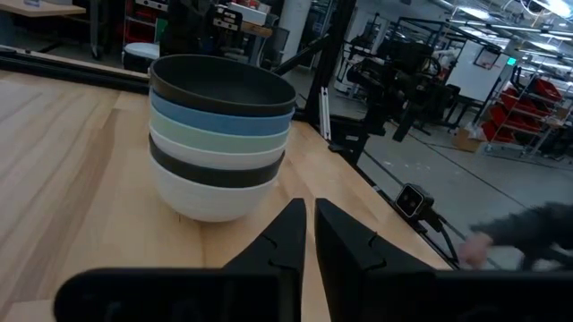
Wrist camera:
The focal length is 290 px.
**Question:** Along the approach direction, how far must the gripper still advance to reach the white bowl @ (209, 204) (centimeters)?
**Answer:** 16.3 centimeters

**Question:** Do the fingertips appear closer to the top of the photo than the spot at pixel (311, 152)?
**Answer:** no

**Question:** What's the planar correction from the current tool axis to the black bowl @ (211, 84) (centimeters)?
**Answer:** 10.5 centimeters to the left, 2.6 centimeters up

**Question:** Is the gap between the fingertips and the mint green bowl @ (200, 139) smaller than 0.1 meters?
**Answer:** no

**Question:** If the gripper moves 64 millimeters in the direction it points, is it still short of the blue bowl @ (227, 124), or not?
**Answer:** yes

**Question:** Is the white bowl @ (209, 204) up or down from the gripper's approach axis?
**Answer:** down

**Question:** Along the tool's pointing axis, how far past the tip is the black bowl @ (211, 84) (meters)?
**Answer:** 0.269 meters

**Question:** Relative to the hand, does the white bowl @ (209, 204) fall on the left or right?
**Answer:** left

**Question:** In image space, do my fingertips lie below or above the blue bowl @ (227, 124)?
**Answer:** below

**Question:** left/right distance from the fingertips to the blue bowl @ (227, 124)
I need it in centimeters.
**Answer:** 6.3 centimeters to the left

